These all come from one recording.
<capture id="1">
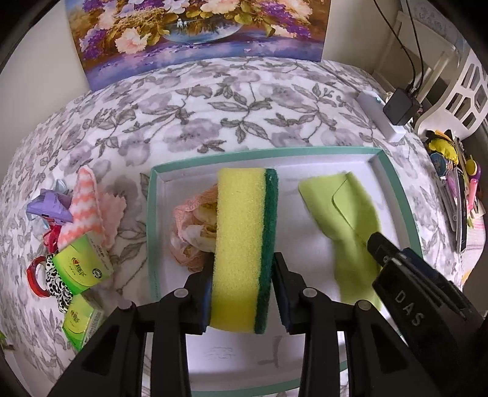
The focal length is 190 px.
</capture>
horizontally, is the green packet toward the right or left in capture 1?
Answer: left
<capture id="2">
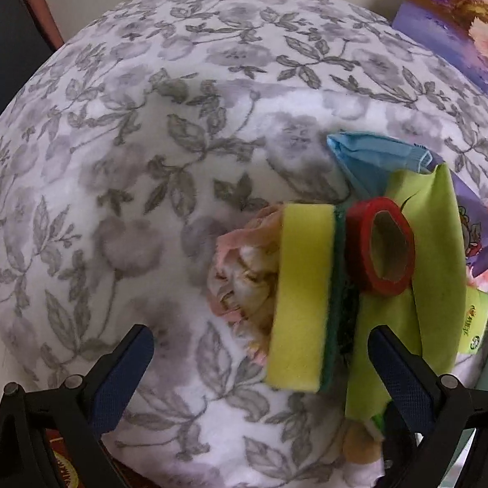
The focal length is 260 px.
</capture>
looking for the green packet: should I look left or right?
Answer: right
